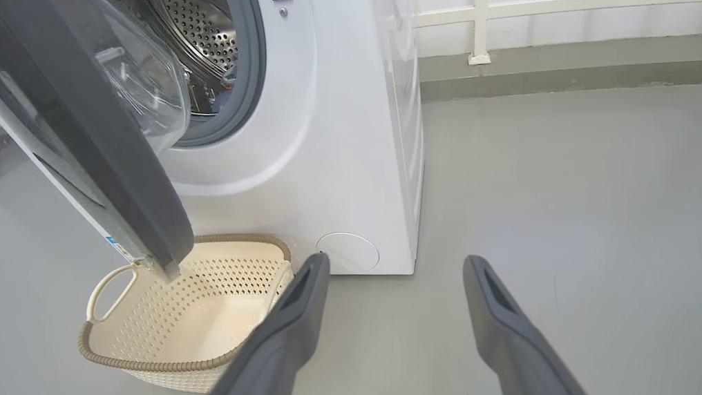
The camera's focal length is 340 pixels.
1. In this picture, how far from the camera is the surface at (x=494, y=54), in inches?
46.8 in.
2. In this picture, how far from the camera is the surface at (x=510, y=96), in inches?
43.2 in.
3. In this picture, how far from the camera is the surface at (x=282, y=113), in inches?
17.3 in.
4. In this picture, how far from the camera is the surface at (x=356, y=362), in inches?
19.3 in.
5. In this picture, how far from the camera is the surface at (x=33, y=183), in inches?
51.0 in.
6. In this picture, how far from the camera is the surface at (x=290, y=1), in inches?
13.8 in.
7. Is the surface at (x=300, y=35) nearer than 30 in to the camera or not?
Yes.
